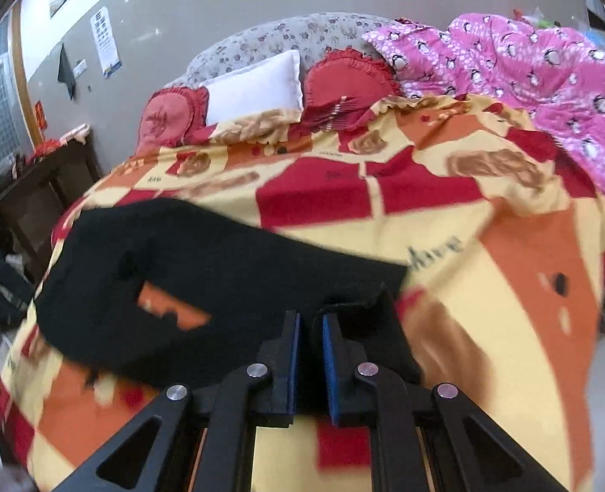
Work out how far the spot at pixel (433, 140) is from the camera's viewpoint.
47.6 centimetres

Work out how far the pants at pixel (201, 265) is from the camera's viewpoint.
26.6 centimetres

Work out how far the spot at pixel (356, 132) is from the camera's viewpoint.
64.9 centimetres

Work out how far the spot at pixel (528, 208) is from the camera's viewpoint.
26.0 centimetres

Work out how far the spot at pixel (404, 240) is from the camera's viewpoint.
24.7 centimetres

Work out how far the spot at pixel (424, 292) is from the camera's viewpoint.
19.7 centimetres

